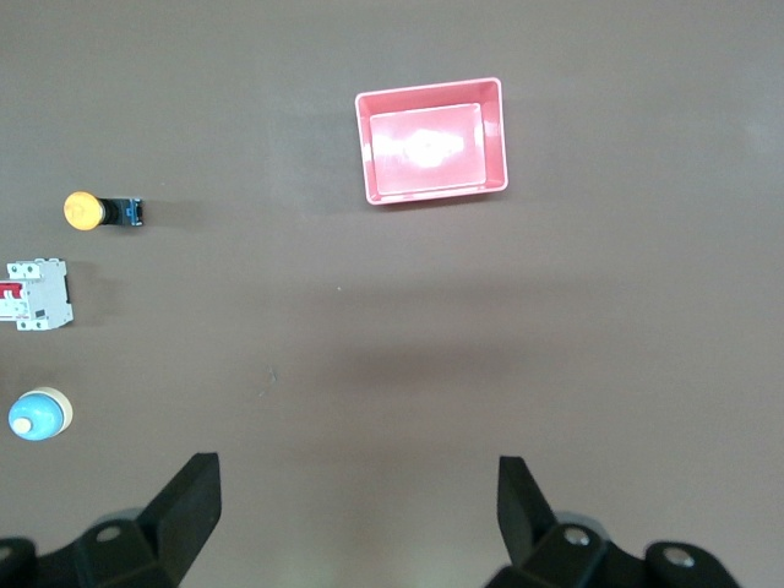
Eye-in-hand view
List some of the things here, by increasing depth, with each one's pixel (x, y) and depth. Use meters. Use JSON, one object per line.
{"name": "white circuit breaker", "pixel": [34, 297], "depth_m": 0.518}
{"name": "pink plastic tray", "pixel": [439, 140], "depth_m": 0.538}
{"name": "blue and white bottle", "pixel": [42, 413], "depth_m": 0.556}

